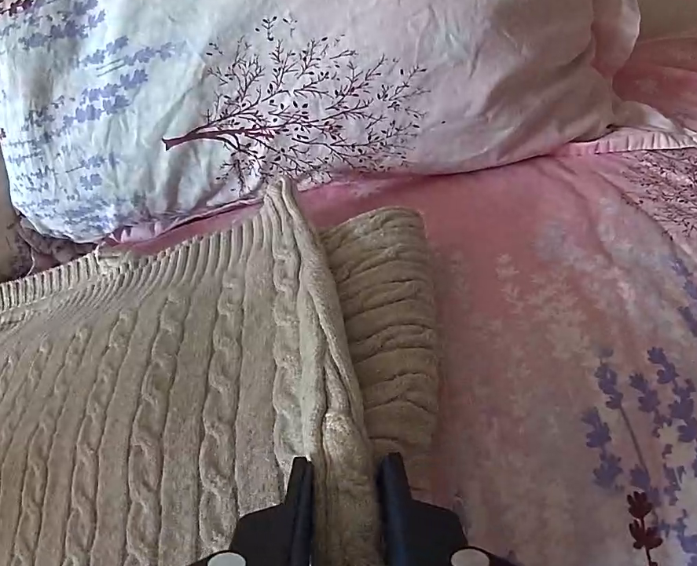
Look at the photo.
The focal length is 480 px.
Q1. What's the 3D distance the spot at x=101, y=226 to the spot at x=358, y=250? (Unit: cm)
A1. 19.5

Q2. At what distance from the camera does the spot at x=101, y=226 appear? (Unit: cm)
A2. 29.2

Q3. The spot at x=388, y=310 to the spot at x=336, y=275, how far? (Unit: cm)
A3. 2.8

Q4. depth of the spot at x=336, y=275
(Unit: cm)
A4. 18.8

